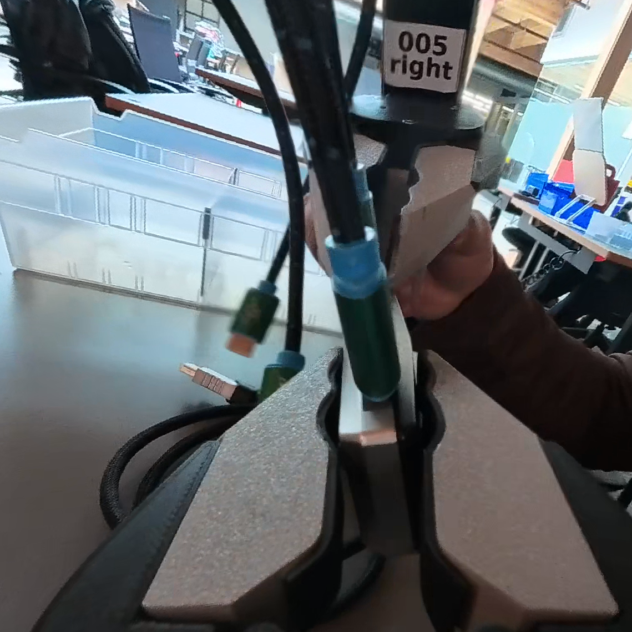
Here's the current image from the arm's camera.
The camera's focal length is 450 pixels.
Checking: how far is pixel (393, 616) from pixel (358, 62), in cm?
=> Roughly 22.5 cm.
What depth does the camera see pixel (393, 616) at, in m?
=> I'd estimate 0.171 m.
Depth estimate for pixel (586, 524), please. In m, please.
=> I'd estimate 0.064 m.
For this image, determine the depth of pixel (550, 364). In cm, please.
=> Depth: 34.1 cm.
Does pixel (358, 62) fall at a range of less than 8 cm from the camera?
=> no
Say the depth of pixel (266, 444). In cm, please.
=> Around 9.2 cm.
